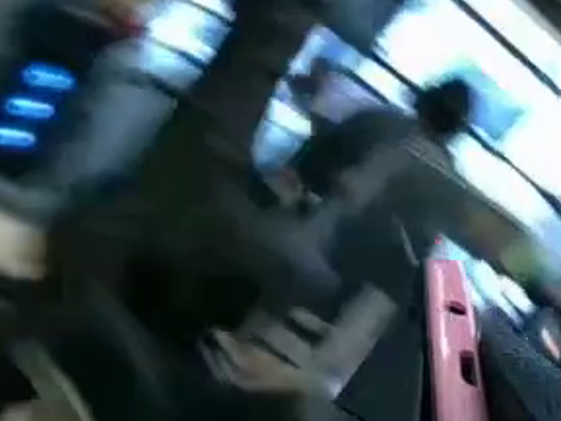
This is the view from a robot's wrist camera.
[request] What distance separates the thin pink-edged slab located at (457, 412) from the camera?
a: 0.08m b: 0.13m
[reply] a
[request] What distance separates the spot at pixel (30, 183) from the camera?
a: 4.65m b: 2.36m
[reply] b
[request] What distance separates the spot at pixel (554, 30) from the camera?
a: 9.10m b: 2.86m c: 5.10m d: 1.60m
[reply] b
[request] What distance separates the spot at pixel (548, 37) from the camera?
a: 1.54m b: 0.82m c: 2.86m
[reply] c
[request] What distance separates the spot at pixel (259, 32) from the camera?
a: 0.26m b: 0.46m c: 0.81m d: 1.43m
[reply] b
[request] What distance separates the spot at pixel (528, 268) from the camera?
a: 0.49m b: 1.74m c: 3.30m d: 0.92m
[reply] b
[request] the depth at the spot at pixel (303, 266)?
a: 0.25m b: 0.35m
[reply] b
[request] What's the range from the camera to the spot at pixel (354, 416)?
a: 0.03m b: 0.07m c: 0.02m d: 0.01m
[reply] b
